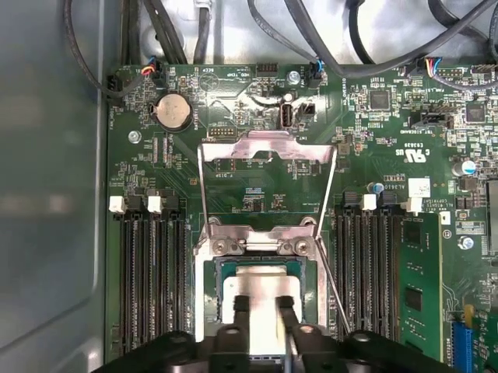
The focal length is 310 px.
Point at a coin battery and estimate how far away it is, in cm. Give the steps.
Location: (173, 113)
Edge pixels: (158, 97), (187, 126)
Size in pixels = √((187 - 158)² + (126 - 97)²) = 41 px
Real size ≈ 2.4 cm
Depth = focal length · real size / size in pixels = 310 · 2.4 / 41 = 18.1 cm
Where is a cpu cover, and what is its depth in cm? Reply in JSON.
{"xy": [268, 146], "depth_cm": 13.4}
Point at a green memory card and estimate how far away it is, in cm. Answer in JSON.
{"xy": [416, 287], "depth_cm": 15.8}
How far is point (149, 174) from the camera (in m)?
0.182
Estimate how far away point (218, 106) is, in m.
0.184
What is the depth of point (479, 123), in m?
0.184
